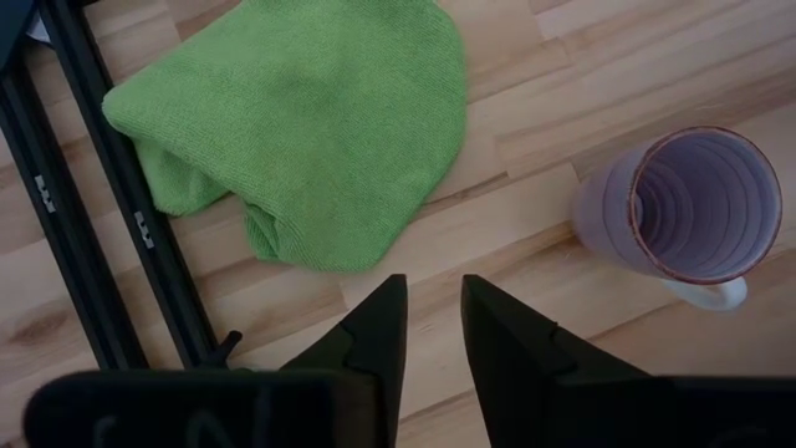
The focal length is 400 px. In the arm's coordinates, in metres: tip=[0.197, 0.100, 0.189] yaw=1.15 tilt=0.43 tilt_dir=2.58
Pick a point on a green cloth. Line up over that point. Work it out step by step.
Green cloth: pixel (296, 112)
Where the gripper would land: (398, 273)
Gap right in the image ≈ -0.073 m
Gap up in the image ≈ 0.112 m
Image right, in the arm's axes = (cos(yaw), sin(yaw)) = (cos(1.15), sin(1.15)) = (0.408, 0.913)
Image up, in the arm's axes = (-sin(yaw), cos(yaw)) = (-0.913, 0.408)
Move = gap right × image right + gap up × image up = -0.073 × (0.408, 0.913) + 0.112 × (-0.913, 0.408) = (-0.132, -0.021) m
Target = tip + move = (0.197, 0.100) + (-0.132, -0.021) = (0.065, 0.079) m
Distance to move = √((-0.132)² + (-0.021)²) = 0.134 m
Already lined up (within 0.02 m)? 0.134 ≥ 0.02, so no
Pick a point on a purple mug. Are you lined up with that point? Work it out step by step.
Purple mug: pixel (678, 205)
Where the gripper would land: (398, 273)
Gap right in the image ≈ 0.193 m
Gap up in the image ≈ 0.047 m
Image right, in the arm's axes = (cos(yaw), sin(yaw)) = (cos(1.15), sin(1.15)) = (0.408, 0.913)
Image up, in the arm's axes = (-sin(yaw), cos(yaw)) = (-0.913, 0.408)
Move = gap right × image right + gap up × image up = 0.193 × (0.408, 0.913) + 0.047 × (-0.913, 0.408) = (0.036, 0.195) m
Target = tip + move = (0.197, 0.100) + (0.036, 0.195) = (0.233, 0.295) m
Distance to move = √(0.036² + 0.195²) = 0.198 m
Lined up (within 0.02 m)? 0.198 ≥ 0.02, so no
